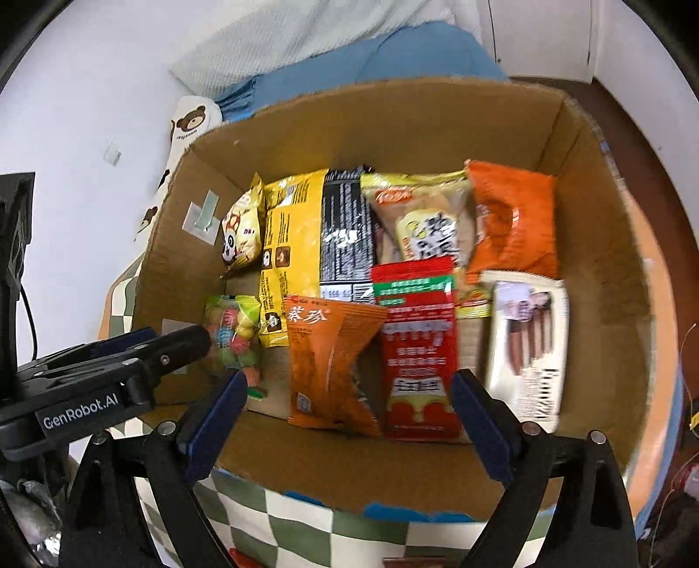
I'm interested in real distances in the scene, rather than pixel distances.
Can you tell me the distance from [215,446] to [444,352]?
15.7 centimetres

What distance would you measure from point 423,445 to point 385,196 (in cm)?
19.6

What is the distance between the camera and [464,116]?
0.163 metres

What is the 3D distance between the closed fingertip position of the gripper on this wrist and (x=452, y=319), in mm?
87

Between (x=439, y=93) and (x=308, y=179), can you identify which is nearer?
(x=439, y=93)

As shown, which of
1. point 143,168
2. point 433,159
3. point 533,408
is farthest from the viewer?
point 143,168

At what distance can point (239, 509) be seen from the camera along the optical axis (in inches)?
9.21

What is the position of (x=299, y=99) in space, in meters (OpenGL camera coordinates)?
(-0.042, 0.150, -0.167)

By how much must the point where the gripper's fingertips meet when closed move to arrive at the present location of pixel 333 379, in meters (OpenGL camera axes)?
(-0.015, -0.029, -0.069)

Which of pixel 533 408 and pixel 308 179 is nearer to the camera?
pixel 533 408

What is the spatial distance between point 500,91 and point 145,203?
1.185 metres

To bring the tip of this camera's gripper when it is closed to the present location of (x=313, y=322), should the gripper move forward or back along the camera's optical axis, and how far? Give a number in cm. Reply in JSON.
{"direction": "forward", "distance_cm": 7.2}

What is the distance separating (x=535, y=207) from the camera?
16.5 cm

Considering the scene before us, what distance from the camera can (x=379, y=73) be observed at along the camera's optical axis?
2.190ft

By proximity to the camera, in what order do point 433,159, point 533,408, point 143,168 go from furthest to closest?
point 143,168
point 433,159
point 533,408

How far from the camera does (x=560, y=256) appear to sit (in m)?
0.174

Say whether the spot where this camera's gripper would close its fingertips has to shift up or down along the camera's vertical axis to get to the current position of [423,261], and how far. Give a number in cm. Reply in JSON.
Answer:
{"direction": "up", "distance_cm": 5.9}

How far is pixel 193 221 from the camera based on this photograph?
0.738 ft

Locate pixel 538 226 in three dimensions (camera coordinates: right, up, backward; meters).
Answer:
(0.139, 0.050, -0.163)

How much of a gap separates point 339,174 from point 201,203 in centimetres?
14.2

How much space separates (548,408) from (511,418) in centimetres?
12.1

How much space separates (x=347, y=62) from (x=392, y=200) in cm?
98.6

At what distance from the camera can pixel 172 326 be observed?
20.6cm

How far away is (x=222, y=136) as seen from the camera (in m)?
0.197

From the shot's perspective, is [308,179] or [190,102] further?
[190,102]

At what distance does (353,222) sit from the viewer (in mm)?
211

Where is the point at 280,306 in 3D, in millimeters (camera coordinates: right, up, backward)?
(-61, -11, -224)
